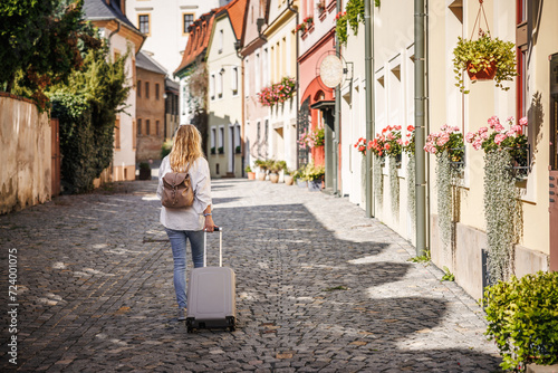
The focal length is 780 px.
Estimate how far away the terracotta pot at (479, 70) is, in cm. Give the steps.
Edge pixels: (465, 69), (496, 69)
True size ≈ 24.3 cm
Apparent size = 496 - 465 = 31 px
Distance from the camera = focal length × true size / apparent size = 780 × 24.3 / 31 = 611.4 cm
